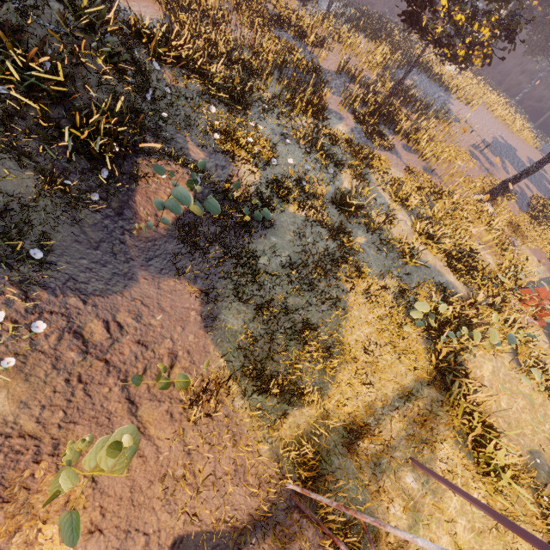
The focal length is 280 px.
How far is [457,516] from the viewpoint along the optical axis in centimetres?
650

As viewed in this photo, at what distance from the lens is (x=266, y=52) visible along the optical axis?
18172 millimetres

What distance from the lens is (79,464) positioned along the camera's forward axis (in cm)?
500

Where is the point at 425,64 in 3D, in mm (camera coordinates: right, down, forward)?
(18784, -26276, 34250)

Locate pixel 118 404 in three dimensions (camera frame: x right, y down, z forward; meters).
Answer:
(-3.23, 2.67, 5.67)

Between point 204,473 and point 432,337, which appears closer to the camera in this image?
point 204,473

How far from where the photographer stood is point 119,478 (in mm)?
5172

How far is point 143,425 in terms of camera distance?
18.0ft

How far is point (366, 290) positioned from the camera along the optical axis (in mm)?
9953

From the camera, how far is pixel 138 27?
9.90 metres

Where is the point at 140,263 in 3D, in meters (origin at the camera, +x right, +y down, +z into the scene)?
(-3.72, -0.32, 7.61)

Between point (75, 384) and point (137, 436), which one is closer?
point (137, 436)

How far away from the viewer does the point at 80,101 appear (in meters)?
7.32

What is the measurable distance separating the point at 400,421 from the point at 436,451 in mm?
997

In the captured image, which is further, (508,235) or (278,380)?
(508,235)

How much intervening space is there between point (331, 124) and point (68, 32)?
14.2m

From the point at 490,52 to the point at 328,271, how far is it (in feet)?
68.6

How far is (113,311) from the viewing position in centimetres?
638

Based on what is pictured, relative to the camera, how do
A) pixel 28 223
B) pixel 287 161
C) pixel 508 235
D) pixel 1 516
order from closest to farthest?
pixel 1 516, pixel 28 223, pixel 287 161, pixel 508 235

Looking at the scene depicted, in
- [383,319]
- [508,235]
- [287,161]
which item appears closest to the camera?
[383,319]

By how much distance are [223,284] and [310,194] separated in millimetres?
6165

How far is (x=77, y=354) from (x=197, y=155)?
788cm

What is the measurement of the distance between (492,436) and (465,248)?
10.5m
